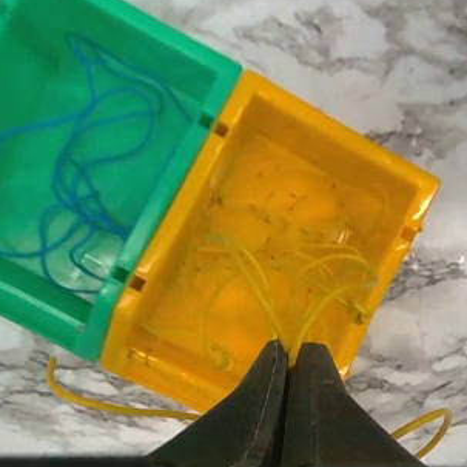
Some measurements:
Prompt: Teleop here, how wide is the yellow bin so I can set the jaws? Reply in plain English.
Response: For the yellow bin, the width is 0.117 m.

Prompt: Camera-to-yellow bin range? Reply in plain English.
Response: Judging by eye, the yellow bin is 0.386 m from the camera.

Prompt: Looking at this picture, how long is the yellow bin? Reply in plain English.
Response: The longest side of the yellow bin is approximately 0.176 m.

